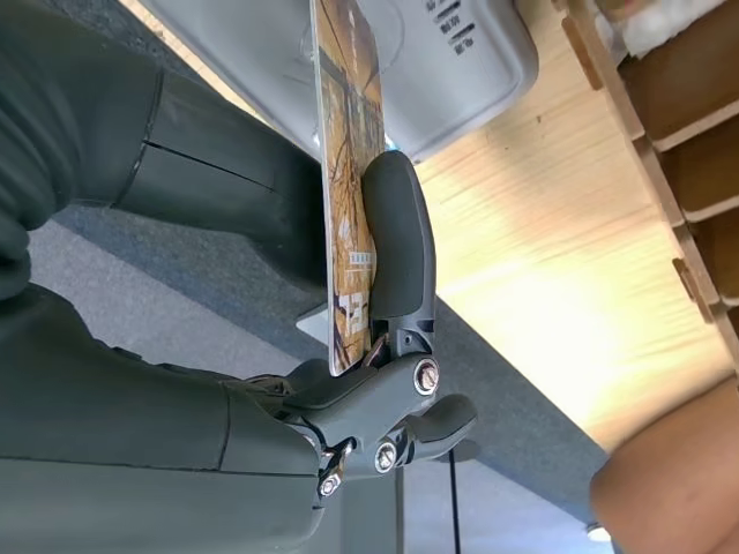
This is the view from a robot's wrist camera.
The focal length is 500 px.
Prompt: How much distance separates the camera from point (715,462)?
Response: 338 mm

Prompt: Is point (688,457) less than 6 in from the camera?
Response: No

